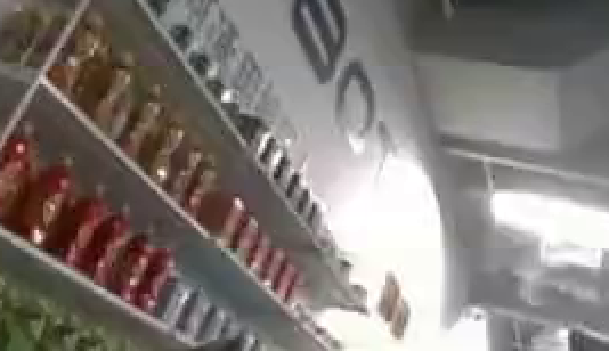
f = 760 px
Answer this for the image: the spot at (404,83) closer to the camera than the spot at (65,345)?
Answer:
no
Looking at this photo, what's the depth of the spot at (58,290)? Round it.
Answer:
Depth: 2.2 m.
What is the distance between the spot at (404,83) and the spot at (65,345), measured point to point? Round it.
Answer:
approx 3.3 m
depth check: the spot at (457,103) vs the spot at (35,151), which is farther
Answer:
Farther: the spot at (457,103)
